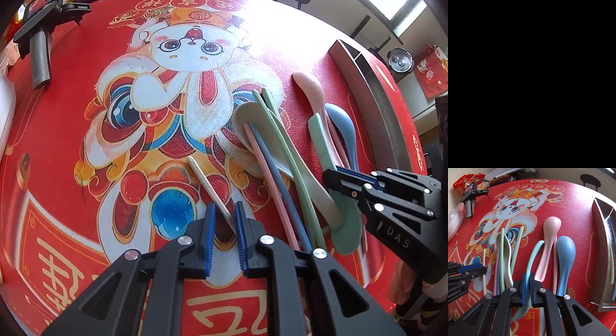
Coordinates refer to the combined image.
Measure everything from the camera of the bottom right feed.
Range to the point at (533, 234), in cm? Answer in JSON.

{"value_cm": 16.7}

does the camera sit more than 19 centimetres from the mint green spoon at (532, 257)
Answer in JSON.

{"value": false}

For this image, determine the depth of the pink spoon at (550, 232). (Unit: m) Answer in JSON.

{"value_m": 0.145}

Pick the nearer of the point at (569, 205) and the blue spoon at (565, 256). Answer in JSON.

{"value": "blue spoon at (565, 256)"}

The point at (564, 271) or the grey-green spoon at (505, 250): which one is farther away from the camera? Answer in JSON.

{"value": "grey-green spoon at (505, 250)"}

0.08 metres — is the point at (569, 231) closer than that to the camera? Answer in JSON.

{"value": false}

